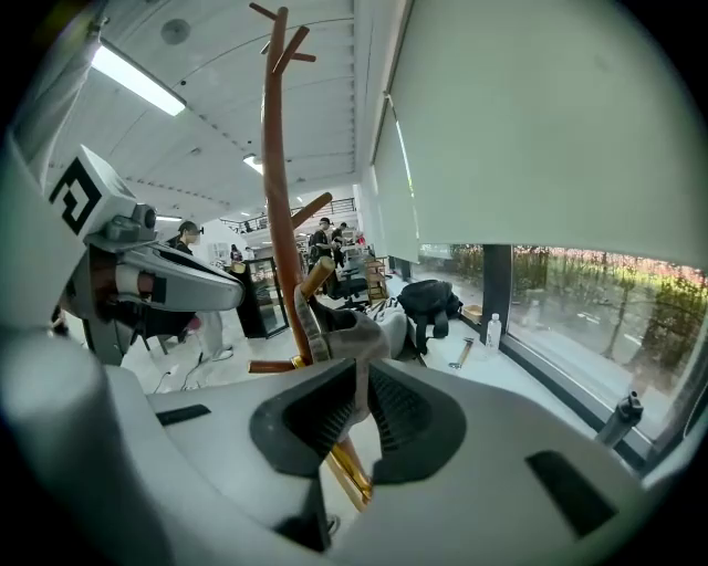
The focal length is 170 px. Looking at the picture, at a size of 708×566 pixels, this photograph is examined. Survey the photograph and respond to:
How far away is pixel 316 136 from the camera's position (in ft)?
7.35

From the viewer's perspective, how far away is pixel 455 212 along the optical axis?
32.08 inches

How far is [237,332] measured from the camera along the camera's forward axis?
241.7 cm

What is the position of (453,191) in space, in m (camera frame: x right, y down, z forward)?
(0.524, -0.494, 0.785)

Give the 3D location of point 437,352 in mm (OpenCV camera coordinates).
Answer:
(442, 396, 836)

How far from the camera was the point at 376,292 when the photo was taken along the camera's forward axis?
2.96 m

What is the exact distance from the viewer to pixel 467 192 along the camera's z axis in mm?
666

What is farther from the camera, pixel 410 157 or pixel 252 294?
pixel 252 294

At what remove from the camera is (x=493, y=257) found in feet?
2.15

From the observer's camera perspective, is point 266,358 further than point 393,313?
Yes

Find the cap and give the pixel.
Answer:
(347, 331)

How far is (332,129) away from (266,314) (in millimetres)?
3064

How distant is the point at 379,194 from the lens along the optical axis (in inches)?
111.04

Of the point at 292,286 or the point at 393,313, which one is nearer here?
the point at 292,286

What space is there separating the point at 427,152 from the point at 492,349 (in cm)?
127.2

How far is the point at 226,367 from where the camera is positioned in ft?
4.98

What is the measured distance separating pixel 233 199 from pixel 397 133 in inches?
174.73

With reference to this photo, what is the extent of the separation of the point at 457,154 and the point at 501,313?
83.5 centimetres

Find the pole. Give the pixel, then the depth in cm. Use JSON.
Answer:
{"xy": [281, 220], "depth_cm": 20.9}
